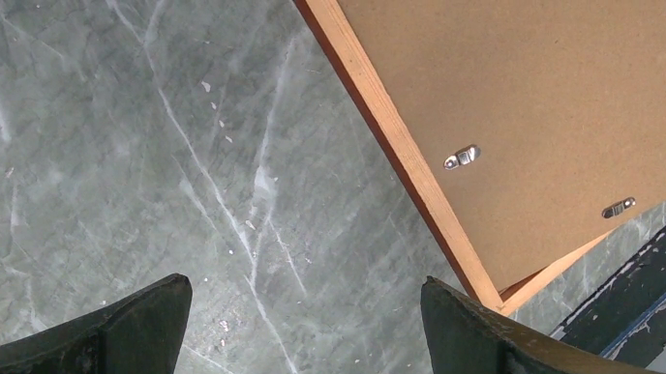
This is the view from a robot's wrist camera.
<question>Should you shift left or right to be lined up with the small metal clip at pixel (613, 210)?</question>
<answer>Right</answer>
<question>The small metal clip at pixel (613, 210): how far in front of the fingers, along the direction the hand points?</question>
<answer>118 millimetres</answer>
